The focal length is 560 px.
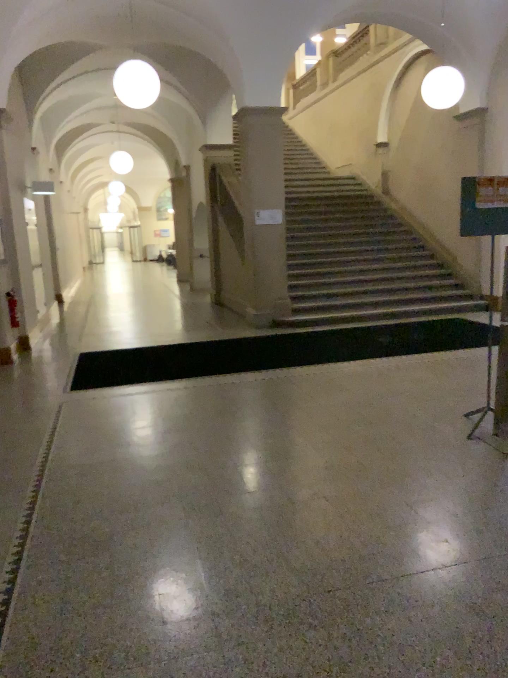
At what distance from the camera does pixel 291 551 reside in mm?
2693

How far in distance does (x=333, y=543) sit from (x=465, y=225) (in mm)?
2348

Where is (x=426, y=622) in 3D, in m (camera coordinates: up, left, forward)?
(-1.13, -0.67, 2.19)

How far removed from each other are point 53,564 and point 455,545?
1.91 m

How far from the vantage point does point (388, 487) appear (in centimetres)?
329

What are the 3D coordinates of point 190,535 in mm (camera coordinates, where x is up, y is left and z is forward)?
(-1035, 318, 2875)

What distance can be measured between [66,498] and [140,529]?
65 cm

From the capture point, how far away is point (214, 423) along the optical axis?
450 cm

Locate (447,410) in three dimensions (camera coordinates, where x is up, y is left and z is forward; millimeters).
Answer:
(-629, -1550, 4504)

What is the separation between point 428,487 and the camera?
3.26 m

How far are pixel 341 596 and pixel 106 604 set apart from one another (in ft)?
3.24

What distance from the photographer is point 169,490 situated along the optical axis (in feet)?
11.1

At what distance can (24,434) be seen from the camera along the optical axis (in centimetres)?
443

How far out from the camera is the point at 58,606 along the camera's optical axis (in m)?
2.36

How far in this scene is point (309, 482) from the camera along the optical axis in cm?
341

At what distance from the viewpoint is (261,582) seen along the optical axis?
96.9 inches

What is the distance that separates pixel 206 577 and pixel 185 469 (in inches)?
47.4
